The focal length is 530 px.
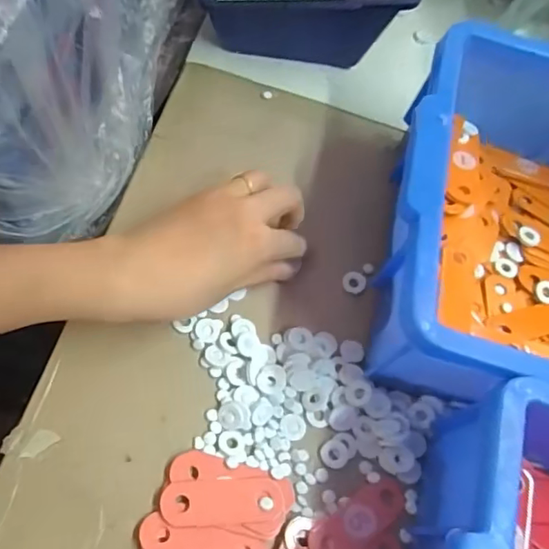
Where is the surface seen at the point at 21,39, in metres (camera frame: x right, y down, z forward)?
(-0.118, -0.107, 0.236)

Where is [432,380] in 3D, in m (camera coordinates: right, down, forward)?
(0.086, 0.062, 0.319)

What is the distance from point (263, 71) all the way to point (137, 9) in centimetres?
12.0

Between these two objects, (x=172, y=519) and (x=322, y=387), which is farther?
(x=322, y=387)

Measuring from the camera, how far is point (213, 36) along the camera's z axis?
1.545ft

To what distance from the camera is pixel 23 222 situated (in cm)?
31.9

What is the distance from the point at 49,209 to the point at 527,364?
28.1cm

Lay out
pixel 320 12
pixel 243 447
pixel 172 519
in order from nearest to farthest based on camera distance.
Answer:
1. pixel 172 519
2. pixel 243 447
3. pixel 320 12

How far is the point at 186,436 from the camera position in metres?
0.304

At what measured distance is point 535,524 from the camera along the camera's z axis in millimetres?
317

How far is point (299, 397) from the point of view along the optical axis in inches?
13.12

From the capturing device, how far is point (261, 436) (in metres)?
0.317

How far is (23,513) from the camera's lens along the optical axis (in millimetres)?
266

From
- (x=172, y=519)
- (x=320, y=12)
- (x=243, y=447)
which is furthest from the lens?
(x=320, y=12)

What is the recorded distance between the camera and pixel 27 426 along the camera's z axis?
28.3cm

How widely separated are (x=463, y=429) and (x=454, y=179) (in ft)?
0.594

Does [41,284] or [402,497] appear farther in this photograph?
[402,497]

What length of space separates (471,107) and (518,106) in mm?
32

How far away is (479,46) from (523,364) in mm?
234

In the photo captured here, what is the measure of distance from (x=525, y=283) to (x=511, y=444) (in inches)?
7.45

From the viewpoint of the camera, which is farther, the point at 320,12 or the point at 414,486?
the point at 320,12

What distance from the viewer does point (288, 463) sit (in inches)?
12.39

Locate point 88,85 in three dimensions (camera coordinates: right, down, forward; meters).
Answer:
(-0.123, -0.121, 0.338)
